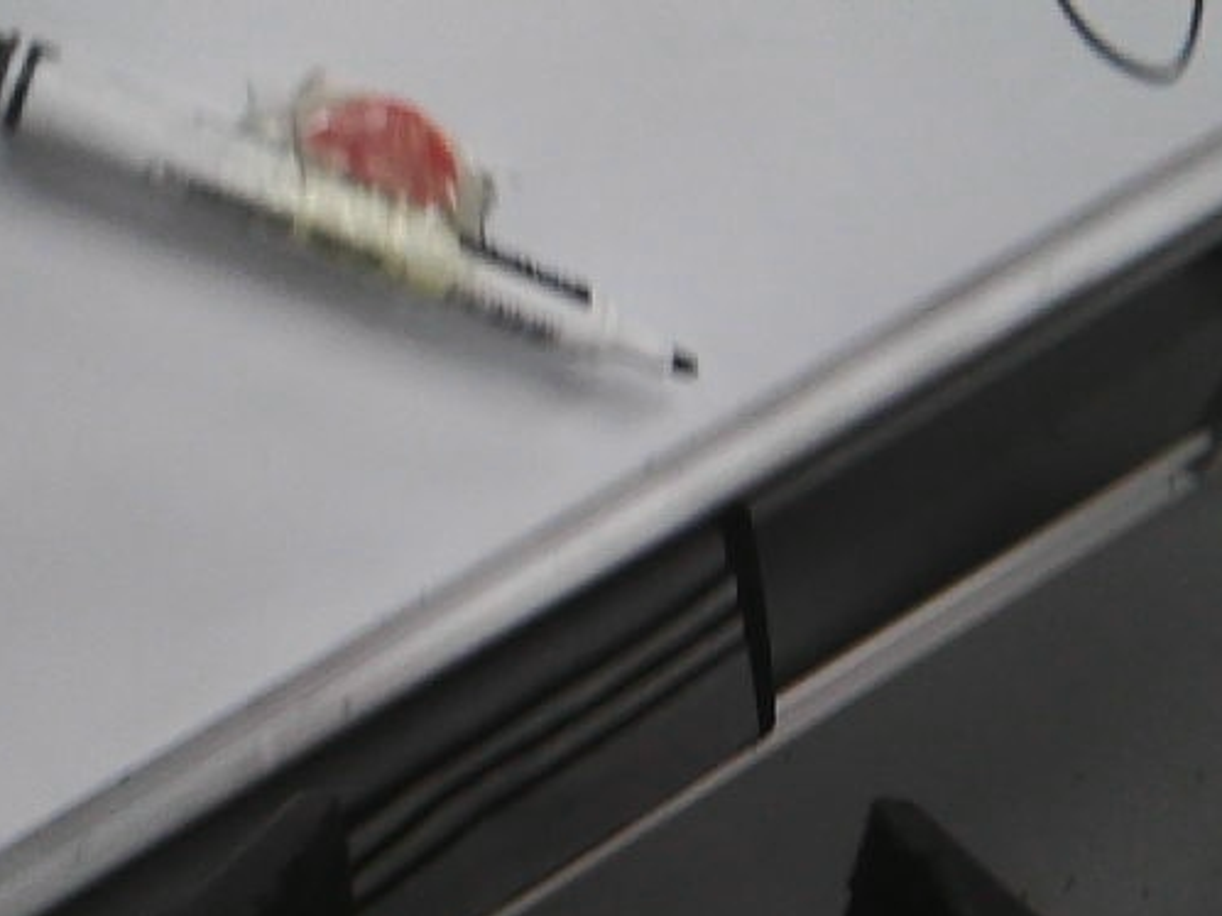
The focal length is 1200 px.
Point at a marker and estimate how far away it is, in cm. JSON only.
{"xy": [42, 96], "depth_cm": 19.8}
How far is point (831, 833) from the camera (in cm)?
104.5
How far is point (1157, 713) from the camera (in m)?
1.048
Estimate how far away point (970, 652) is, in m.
1.092
